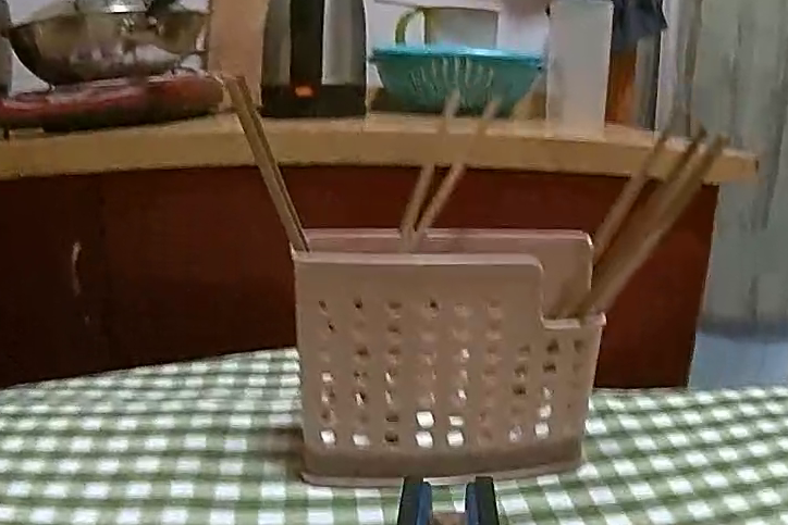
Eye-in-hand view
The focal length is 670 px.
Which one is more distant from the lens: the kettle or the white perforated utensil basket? The kettle
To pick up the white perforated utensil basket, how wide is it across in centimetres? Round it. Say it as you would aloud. Eighteen centimetres
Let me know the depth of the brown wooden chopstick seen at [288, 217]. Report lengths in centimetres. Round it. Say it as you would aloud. Thirty-five centimetres
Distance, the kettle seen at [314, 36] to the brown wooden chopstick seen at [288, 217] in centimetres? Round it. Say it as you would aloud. Fifty-four centimetres
